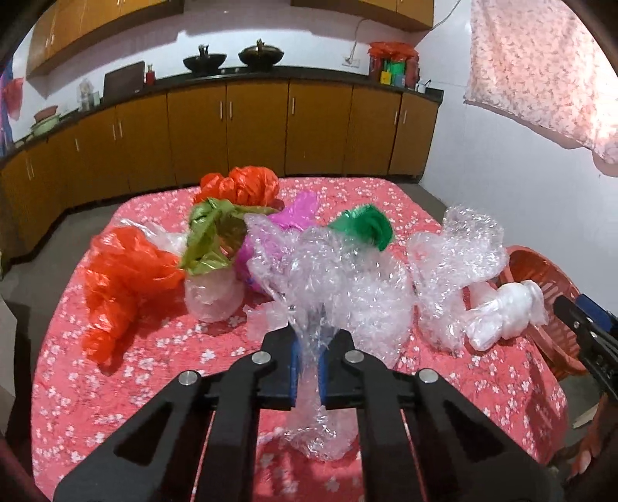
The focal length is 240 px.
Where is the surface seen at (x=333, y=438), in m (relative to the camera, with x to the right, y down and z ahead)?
(0.014, 0.109, 0.107)

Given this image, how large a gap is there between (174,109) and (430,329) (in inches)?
62.88

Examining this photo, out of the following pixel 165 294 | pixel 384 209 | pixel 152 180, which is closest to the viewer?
pixel 165 294

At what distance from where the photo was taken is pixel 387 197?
0.40m

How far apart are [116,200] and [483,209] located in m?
2.61

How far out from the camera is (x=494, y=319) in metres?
0.17

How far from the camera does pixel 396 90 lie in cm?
131.2

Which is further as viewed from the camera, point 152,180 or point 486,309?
point 152,180

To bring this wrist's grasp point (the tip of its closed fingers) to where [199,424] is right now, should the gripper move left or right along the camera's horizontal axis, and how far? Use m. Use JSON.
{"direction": "left", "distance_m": 0.032}

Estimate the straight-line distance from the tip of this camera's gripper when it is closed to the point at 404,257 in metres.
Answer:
0.18

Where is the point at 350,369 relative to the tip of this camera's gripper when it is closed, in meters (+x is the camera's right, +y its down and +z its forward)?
(0.014, 0.005, -0.057)

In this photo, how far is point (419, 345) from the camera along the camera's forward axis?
17.9cm

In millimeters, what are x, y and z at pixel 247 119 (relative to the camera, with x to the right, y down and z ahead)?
(-382, -809, 1272)

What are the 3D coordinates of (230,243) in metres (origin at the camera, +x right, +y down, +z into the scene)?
(-0.065, -0.007, 0.191)

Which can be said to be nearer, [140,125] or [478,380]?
[478,380]

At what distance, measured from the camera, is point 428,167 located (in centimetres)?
173.0

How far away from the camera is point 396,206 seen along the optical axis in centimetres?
37.7

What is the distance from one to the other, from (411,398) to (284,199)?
0.34m

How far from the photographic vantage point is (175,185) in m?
1.42

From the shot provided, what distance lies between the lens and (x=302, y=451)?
0.11 m

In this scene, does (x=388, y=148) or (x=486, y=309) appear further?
(x=388, y=148)

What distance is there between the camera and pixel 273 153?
4.785 ft

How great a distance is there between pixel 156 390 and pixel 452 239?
29.8cm

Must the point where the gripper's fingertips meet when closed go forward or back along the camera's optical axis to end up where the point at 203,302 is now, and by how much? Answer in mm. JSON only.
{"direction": "forward", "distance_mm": 36}

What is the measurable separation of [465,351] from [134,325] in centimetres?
30.5

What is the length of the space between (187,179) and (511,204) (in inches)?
81.67

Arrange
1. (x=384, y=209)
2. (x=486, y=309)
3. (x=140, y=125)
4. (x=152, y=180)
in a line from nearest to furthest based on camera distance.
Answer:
(x=486, y=309) → (x=384, y=209) → (x=140, y=125) → (x=152, y=180)
